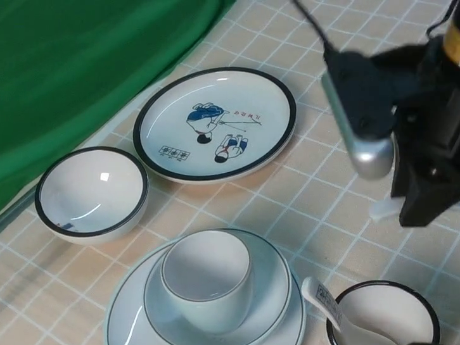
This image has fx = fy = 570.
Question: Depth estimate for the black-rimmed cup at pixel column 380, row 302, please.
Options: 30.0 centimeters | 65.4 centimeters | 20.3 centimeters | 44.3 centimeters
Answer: 44.3 centimeters

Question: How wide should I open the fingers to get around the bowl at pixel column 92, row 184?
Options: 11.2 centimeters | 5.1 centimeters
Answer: 11.2 centimeters

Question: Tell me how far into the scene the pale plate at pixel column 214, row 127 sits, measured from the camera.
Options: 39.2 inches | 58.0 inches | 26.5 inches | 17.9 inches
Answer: 26.5 inches

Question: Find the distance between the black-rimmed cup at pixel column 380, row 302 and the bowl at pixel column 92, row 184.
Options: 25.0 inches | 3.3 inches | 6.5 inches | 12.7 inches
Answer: 12.7 inches

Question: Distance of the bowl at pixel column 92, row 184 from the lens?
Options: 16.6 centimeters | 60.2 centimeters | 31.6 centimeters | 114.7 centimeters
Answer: 60.2 centimeters

